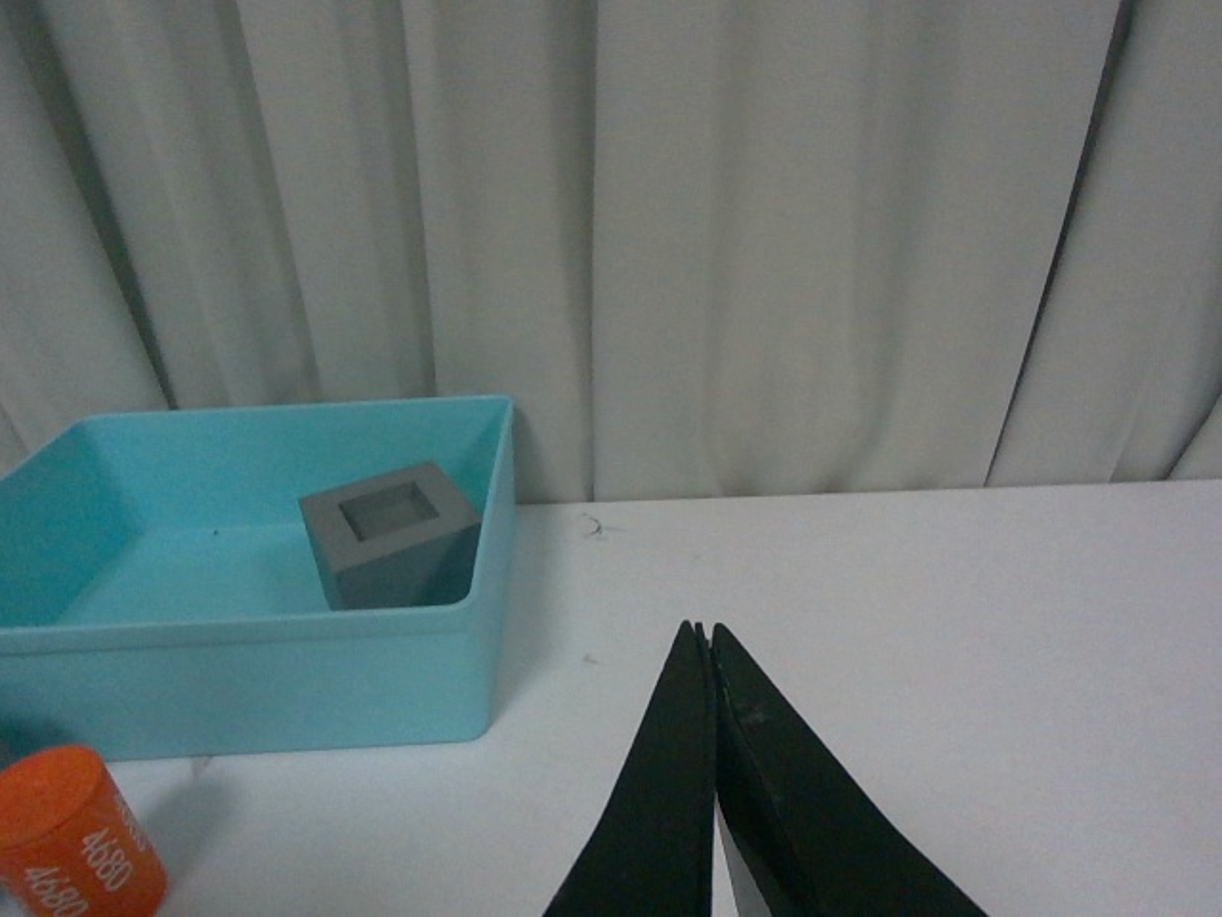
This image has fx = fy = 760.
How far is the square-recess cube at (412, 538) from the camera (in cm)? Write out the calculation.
Physical size ≈ 9.7 cm
Endpoints: (316, 566), (480, 520)
Size in the image = sqrt((480 - 316)^2 + (566 - 520)^2) = 170 px
Distance = focal length * physical size / size in the image = 760 * 9.7 / 170 = 43.4 cm
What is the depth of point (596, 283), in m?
0.51
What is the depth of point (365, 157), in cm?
46.7
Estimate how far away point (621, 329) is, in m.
0.53
